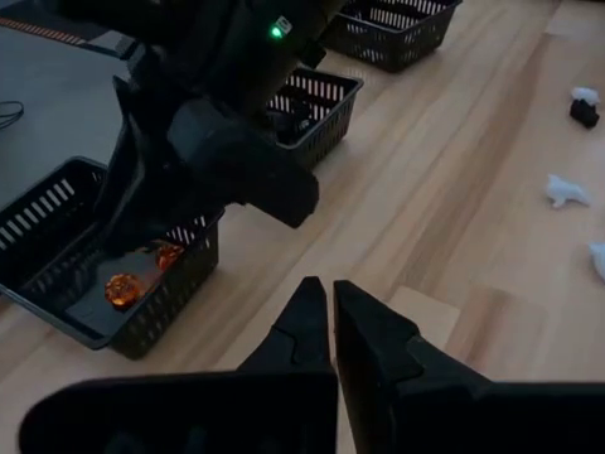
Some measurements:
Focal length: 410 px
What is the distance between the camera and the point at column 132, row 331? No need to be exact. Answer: 23 centimeters.
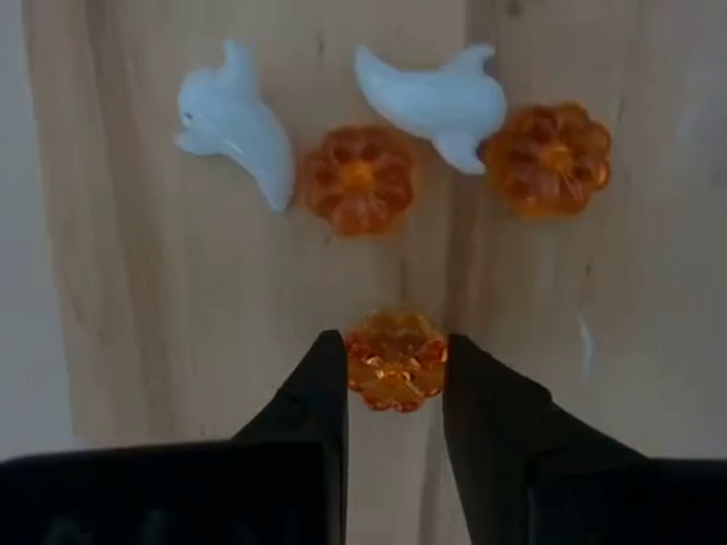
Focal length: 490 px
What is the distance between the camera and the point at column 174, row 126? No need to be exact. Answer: 11 centimeters.
